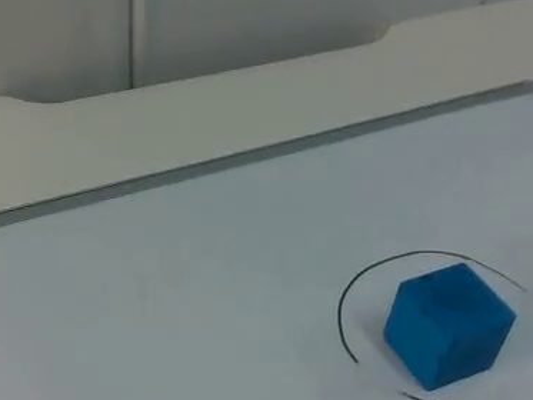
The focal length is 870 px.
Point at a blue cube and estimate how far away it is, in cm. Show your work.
Pixel: (447, 323)
Opposite edges: (402, 283), (488, 369)
Apparent size = sqrt((488 - 402)^2 + (369 - 283)^2) = 122 px
True size ≈ 7.7 cm
Depth = focal length * true size / apparent size = 870 * 7.7 / 122 = 54.9 cm
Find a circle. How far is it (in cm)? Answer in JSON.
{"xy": [530, 377], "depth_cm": 54.4}
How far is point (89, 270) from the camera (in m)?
0.598
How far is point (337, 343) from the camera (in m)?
0.557
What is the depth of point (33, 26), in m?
0.744
